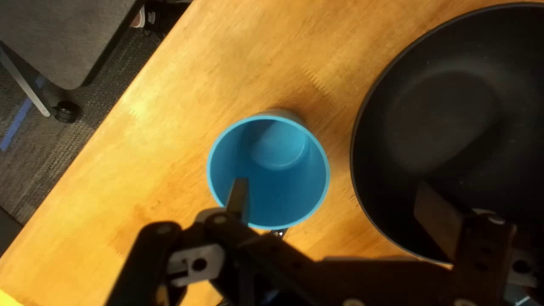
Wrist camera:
Depth of point (x=294, y=219) from the viewer? [centimetres] Answer: about 20.7 cm
Depth of the bowl at (x=446, y=114) from the viewer? [centimetres] Answer: about 25.2 cm
Depth of the blue cup at (x=276, y=183) from the viewer? [centimetres] Answer: about 26.0 cm
Depth of point (x=103, y=103) from the viewer? [centimetres] Answer: about 106.4 cm
Depth of point (x=457, y=77) from the viewer? [centimetres] Answer: about 24.2 cm
Depth of point (x=110, y=273) from the viewer? [centimetres] Answer: about 34.1 cm
